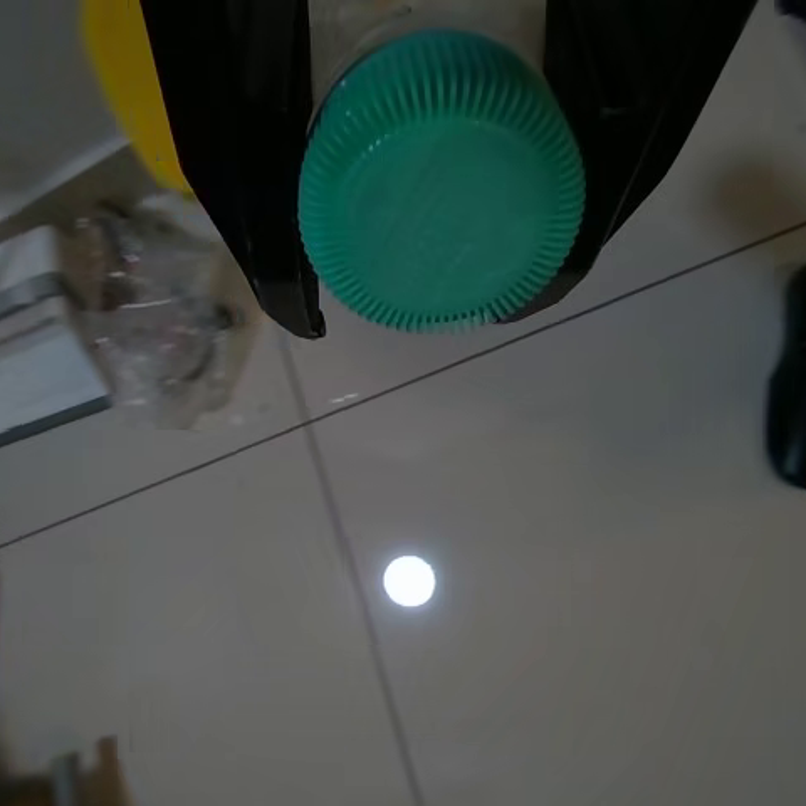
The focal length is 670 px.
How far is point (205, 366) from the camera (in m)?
0.703
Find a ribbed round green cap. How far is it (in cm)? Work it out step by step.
Pixel: (444, 183)
Edge pixels: (301, 178), (585, 178)
Span in pixels = 585 - 301 = 284 px
Actual span ~ 2.9 cm
Distance = focal length * actual span / span in pixels = 670 * 2.9 / 284 = 6.8 cm
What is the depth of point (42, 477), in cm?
79.2
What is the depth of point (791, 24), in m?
0.557
